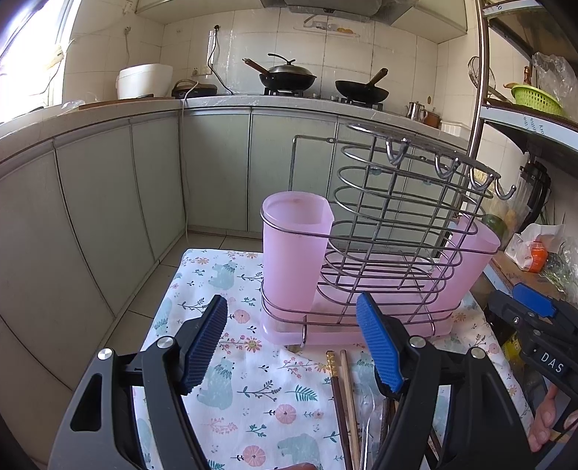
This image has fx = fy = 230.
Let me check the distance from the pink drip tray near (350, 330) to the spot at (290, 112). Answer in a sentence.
distance from the pink drip tray near (350, 330) to the spot at (290, 112) is roughly 0.929m

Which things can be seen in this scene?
In view are a metal rack with pink plastic parts, a floral cloth, long-handled utensils, dark pans, a white tub, a green basket, a curved counter, shelves and black gripper fingers.

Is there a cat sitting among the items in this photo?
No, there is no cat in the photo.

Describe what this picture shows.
A metal dish rack with pink plastic parts stands on a floral cloth beside some utensils, with a curved kitchen counter and pans behind it and black gripper fingers in the foreground.

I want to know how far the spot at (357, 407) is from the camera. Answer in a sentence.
The estimated depth of the spot at (357, 407) from the camera is 0.180m.

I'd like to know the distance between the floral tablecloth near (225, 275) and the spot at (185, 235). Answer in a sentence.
The segment joining the floral tablecloth near (225, 275) and the spot at (185, 235) has a length of 1.024m.

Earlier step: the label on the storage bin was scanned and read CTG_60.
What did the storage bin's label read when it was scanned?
It read CTG_60.

